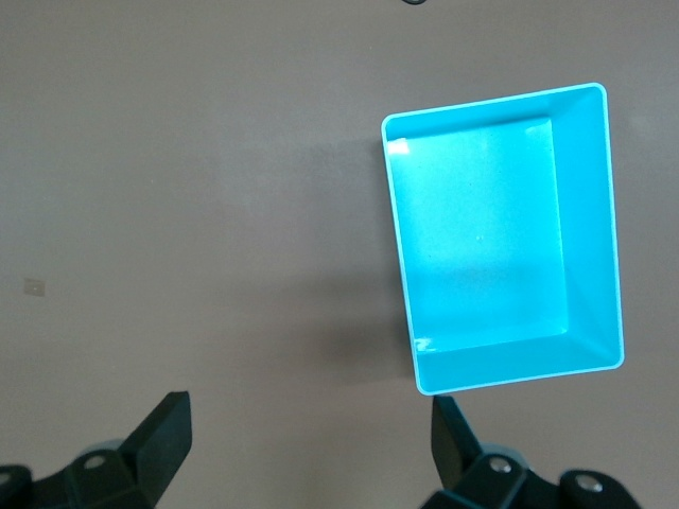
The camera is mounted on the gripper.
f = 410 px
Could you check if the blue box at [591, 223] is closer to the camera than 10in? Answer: no
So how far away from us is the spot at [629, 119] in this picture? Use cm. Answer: 52.7cm
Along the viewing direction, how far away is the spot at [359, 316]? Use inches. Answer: 22.3in
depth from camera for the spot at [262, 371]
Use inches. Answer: 22.8in
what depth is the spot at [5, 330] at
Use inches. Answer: 22.6in
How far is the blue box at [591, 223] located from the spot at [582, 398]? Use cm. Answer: 26.4cm
